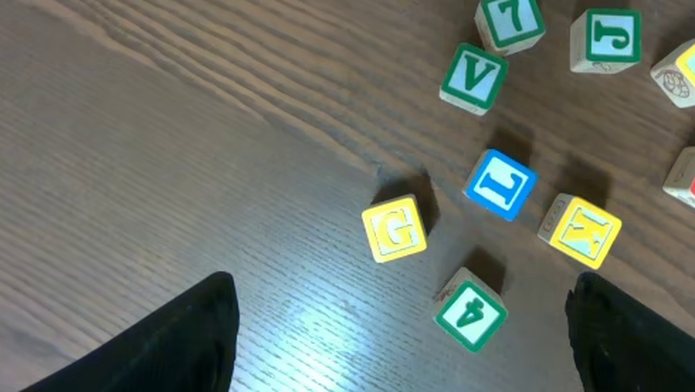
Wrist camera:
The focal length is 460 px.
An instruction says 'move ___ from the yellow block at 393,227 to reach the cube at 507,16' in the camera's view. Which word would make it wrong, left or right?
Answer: left
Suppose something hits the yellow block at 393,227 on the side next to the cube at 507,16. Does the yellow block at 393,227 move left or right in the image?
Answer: left
